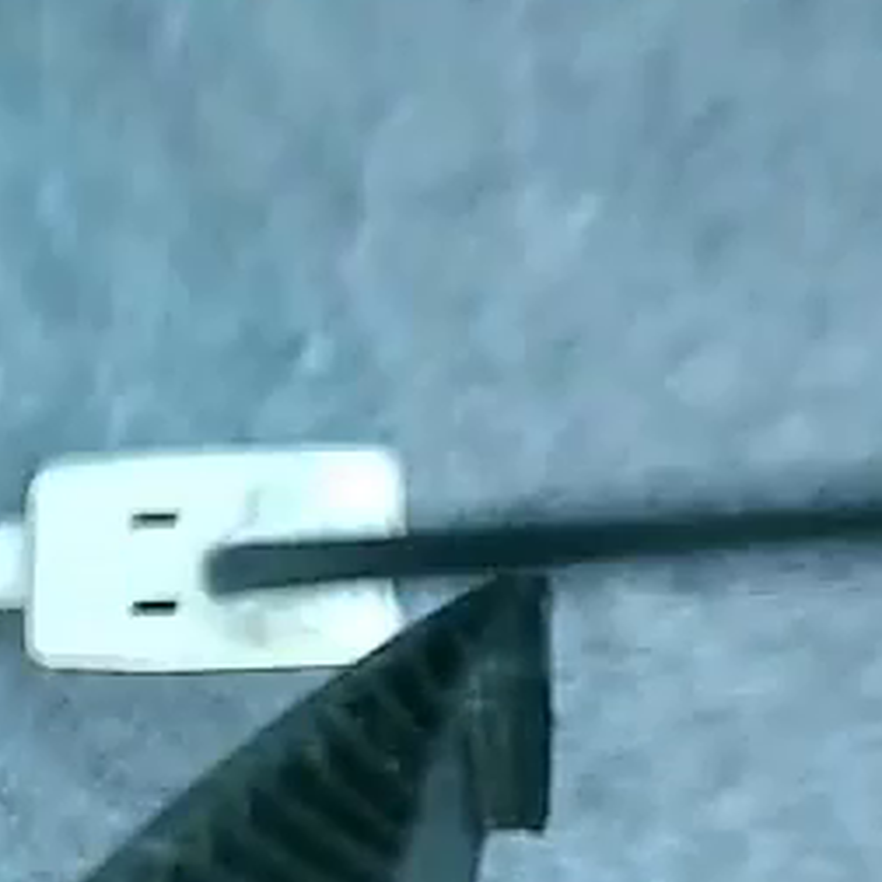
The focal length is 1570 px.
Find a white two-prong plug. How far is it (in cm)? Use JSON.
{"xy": [113, 540], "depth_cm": 21.7}
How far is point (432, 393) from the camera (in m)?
0.236
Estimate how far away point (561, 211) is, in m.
0.235
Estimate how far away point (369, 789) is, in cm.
10.1
